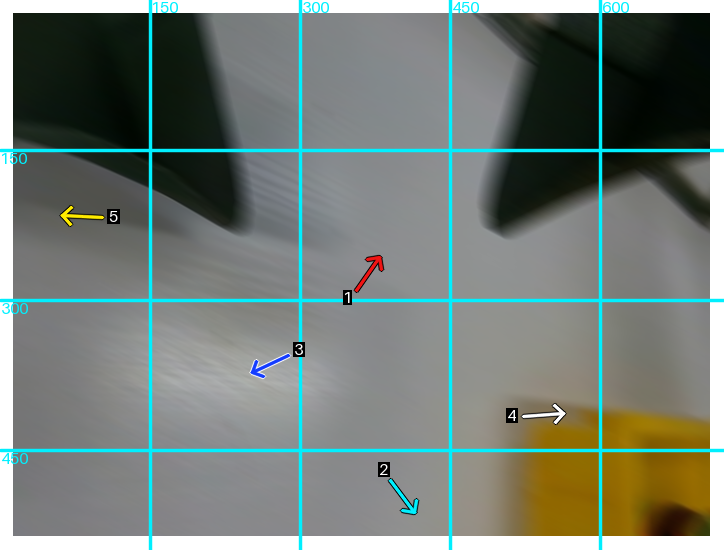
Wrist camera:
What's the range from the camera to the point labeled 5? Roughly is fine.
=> 13 cm.
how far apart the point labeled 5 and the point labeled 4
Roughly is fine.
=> 32 cm.
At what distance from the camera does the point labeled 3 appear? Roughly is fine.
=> 17 cm.
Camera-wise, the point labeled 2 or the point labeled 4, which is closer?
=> The point labeled 2.
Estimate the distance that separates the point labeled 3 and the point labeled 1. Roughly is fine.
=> 8 cm.
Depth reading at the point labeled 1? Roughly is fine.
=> 21 cm.
